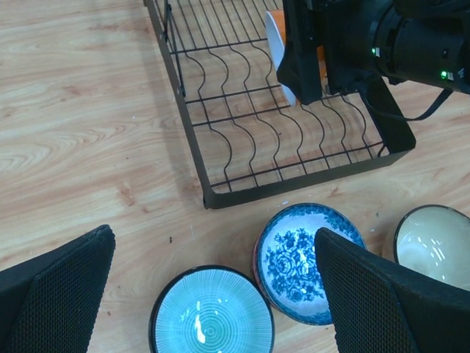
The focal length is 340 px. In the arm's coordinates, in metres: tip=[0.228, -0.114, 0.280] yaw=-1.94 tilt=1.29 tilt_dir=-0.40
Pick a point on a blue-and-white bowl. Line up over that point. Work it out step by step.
Blue-and-white bowl: pixel (287, 277)
Spot straight below the gripper: (193, 290)
Gap right in the picture ≈ 0.104 m
Gap up in the picture ≈ 0.020 m
Picture right, in the arm's axes = (cos(yaw), sin(yaw)) = (cos(-1.94), sin(-1.94)) = (-0.361, -0.933)
Picture up, in the arm's axes = (-sin(yaw), cos(yaw)) = (0.933, -0.361)
Move = gap right × picture right + gap up × picture up = 0.104 × (-0.361, -0.933) + 0.020 × (0.933, -0.361) = (-0.019, -0.104) m
Goal = tip + move = (0.228, -0.114) + (-0.019, -0.104) = (0.209, -0.218) m
Length of the move = √((-0.019)² + (-0.104)²) = 0.106 m
Lined up already (within 0.02 m)? 0.106 ≥ 0.02, so no
